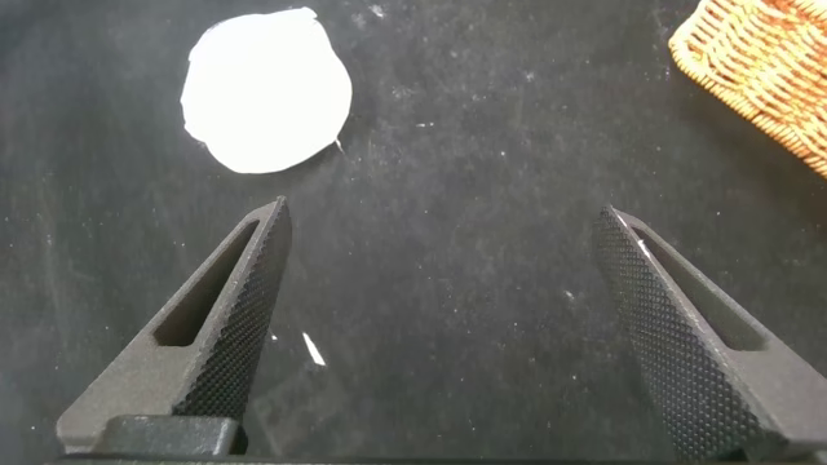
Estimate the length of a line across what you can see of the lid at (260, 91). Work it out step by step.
Physical size ≈ 11.4 cm
Edges: (186, 129), (335, 55)
Apparent size = √((335 - 186)² + (129 - 55)²) = 166 px
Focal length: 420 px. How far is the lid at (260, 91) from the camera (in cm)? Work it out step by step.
Depth = focal length × physical size / apparent size = 420 × 11.4 / 166 = 28.8 cm
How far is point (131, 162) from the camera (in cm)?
28.4
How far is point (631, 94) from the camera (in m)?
0.250
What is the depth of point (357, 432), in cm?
21.2
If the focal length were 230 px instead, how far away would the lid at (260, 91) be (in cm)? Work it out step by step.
Depth = focal length × physical size / apparent size = 230 × 11.4 / 166 = 15.8 cm
